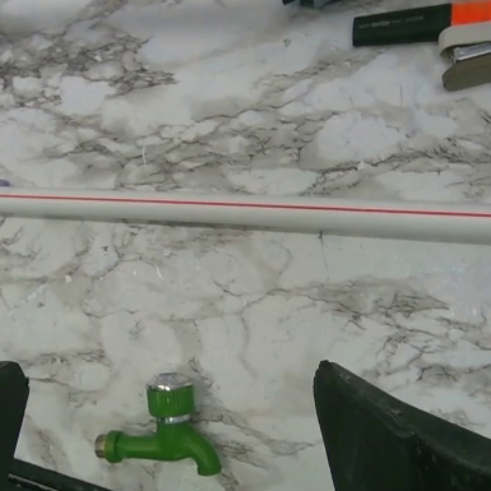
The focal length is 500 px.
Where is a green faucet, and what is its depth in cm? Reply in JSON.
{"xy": [170, 392], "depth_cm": 39.4}
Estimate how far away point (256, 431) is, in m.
0.407
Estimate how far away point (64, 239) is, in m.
0.482
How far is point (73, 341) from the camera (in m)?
0.466
